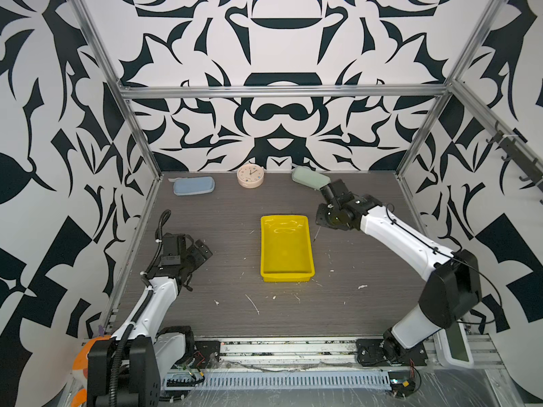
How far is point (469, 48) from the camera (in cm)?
83.1
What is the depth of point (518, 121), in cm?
69.9
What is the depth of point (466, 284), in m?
0.485
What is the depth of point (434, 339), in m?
0.777
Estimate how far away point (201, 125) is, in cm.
108.9
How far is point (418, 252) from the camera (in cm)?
48.8
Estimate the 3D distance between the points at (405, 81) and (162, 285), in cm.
103.9
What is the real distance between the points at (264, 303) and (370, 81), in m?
0.878
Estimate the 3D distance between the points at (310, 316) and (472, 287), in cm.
48.6
